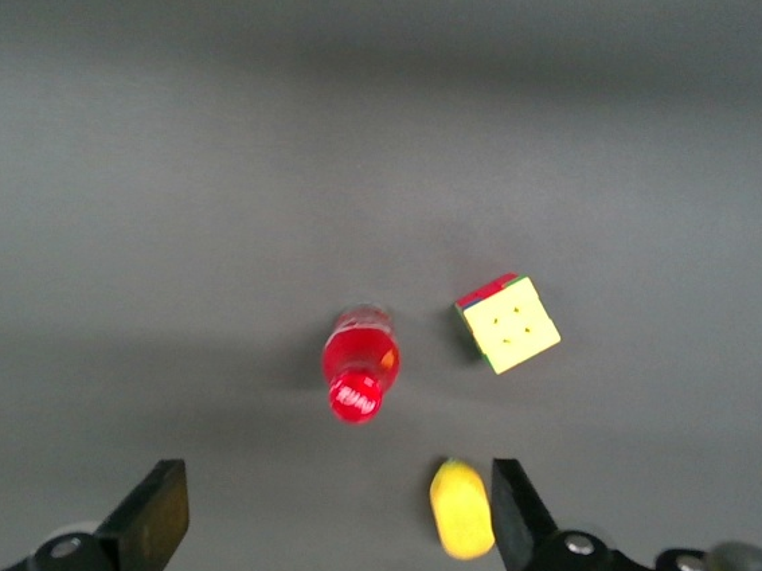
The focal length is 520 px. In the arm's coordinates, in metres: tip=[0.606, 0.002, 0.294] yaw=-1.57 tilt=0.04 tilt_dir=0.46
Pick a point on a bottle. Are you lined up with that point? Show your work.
Bottle: at (362, 349)
Where the gripper would land: (352, 371)
Offset right in the picture: about 0.003 m
Offset up in the picture: about 0.004 m
Picture right, in the arm's axes = (cos(yaw), sin(yaw)) = (cos(-1.57), sin(-1.57)) = (0.001, -1.000)
Picture up, in the arm's axes = (-sin(yaw), cos(yaw)) = (1.000, 0.001)
Move = offset right * picture right + offset up * picture up = 0.003 * (0.001, -1.000) + 0.004 * (1.000, 0.001) = (0.004, -0.003) m
Goal = tip + move = (0.606, 0.002) + (0.004, -0.003) = (0.610, -0.001) m
Length of the move = sqrt(0.004^2 + (-0.003)^2) = 0.005 m
Lined up (within 0.02 m)? 0.005 < 0.02, so yes
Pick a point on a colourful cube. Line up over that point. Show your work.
Colourful cube: at (508, 320)
Where the gripper would land: (352, 371)
Offset right in the picture: about 0.113 m
Offset up in the picture: about 0.006 m
Picture right, in the arm's axes = (cos(yaw), sin(yaw)) = (cos(-1.57), sin(-1.57)) = (0.001, -1.000)
Picture up, in the arm's axes = (-sin(yaw), cos(yaw)) = (1.000, 0.001)
Move = offset right * picture right + offset up * picture up = 0.113 * (0.001, -1.000) + 0.006 * (1.000, 0.001) = (0.006, -0.113) m
Goal = tip + move = (0.606, 0.002) + (0.006, -0.113) = (0.612, -0.111) m
Length of the move = sqrt(0.006^2 + (-0.113)^2) = 0.113 m
Lined up already (within 0.02 m)? 0.113 >= 0.02, so no
